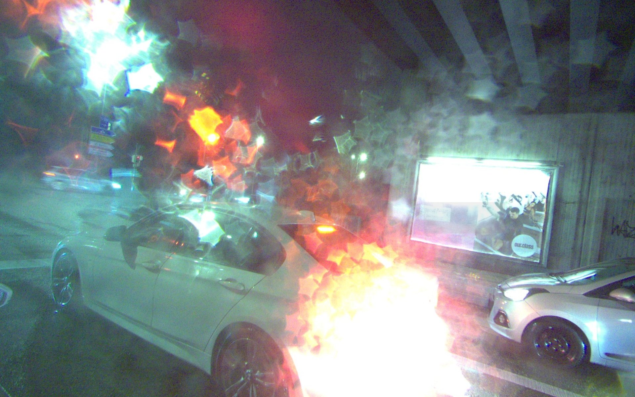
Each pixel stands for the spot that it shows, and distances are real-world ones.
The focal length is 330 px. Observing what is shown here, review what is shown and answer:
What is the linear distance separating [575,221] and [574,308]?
20.9 ft

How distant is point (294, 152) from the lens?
95.1 ft

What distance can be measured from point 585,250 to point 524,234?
4.77ft

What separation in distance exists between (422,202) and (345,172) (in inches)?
1073

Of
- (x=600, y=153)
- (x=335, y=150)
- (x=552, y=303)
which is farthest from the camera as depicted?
(x=335, y=150)

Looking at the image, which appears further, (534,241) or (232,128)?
(232,128)

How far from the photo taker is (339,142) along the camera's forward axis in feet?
127

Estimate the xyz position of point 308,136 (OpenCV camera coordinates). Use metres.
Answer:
(-0.92, -5.94, 28.52)

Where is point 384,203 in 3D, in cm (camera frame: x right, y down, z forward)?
(297, -16, 1481)

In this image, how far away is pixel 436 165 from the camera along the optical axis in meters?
10.5

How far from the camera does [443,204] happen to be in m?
10.4

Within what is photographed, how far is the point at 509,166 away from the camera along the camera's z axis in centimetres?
953

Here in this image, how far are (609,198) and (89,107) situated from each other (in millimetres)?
29468

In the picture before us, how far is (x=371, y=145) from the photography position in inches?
1456

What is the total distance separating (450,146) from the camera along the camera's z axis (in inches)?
413

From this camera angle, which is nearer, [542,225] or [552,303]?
[552,303]

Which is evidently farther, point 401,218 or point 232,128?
point 232,128

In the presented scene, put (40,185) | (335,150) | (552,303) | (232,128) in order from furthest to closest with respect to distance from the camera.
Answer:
(232,128) > (335,150) > (40,185) > (552,303)

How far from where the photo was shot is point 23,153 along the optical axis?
158 ft

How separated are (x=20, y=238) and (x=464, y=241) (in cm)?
1122

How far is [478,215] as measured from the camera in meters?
9.88

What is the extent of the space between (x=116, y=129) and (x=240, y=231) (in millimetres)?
27567

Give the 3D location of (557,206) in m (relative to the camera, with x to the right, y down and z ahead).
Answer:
(6.58, -0.03, 8.99)
